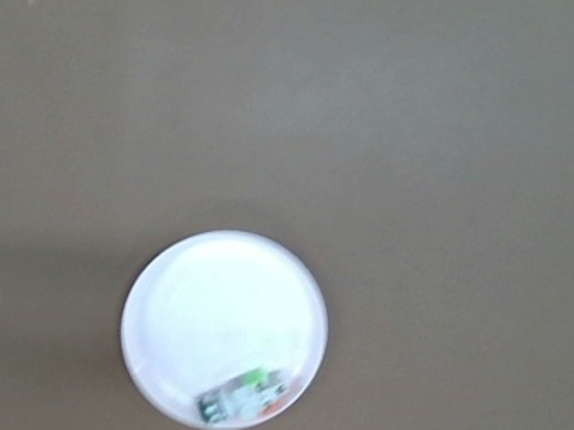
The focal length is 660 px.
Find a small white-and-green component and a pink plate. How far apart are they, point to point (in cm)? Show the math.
Small white-and-green component: pixel (243, 386), depth ≈ 60.3 cm
Pink plate: pixel (226, 328), depth ≈ 61.2 cm
Offset across the image ≈ 5.5 cm
Depth offset = 61.2 - 60.3 = 0.9 cm
Straight-line distance = √(offset across the image² + depth offset²) = √(5.5² + 0.9²) = 5.6 cm
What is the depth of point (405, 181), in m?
0.589
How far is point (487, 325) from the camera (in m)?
0.612
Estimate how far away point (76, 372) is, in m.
0.629
